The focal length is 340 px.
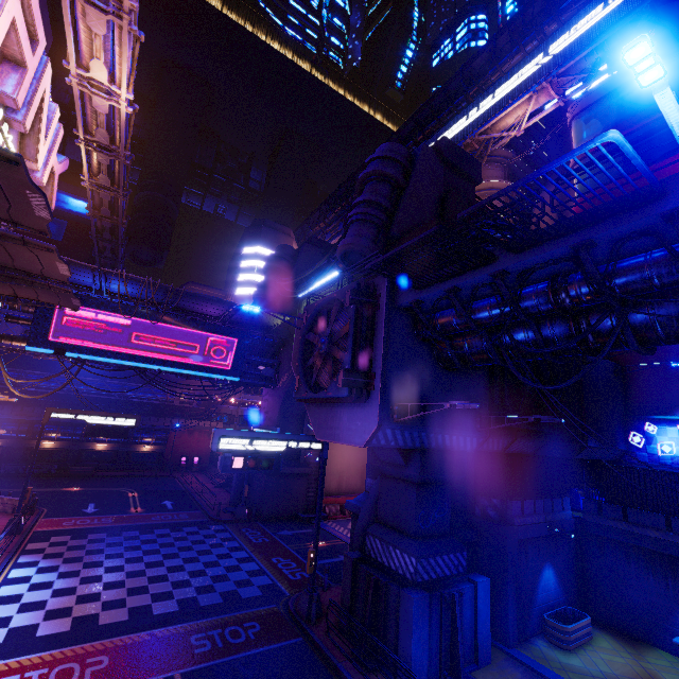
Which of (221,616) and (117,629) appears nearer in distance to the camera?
(117,629)

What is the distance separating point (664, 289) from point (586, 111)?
31807 mm

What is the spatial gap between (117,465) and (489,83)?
5967cm

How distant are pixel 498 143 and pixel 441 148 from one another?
18160 mm

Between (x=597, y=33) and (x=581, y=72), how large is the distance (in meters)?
2.67

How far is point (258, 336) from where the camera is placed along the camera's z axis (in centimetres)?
3089

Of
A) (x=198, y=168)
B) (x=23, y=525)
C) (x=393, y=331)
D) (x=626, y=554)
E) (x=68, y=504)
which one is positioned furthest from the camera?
(x=198, y=168)

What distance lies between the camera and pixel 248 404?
171ft

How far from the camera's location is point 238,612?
1430 cm

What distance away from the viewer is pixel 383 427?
11133 mm

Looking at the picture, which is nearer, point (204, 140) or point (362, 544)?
point (362, 544)

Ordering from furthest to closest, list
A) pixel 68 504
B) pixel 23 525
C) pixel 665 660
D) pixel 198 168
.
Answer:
pixel 198 168 → pixel 68 504 → pixel 23 525 → pixel 665 660

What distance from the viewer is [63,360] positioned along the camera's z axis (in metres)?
25.2

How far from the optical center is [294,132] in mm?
77000

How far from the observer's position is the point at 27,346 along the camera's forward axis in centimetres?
2212

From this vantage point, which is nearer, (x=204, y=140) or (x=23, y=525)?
(x=23, y=525)

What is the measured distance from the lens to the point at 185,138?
70125 millimetres

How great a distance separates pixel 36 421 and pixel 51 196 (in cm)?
3226

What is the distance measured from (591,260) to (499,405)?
10.3 m

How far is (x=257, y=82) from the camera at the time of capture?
68.4 meters

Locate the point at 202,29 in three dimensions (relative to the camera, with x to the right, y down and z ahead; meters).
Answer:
(-25.36, -57.27, 62.66)

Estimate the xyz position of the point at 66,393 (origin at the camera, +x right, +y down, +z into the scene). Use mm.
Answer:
(-31534, 6184, 39188)

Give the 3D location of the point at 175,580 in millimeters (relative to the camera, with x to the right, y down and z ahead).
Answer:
(-7959, 11719, 16484)
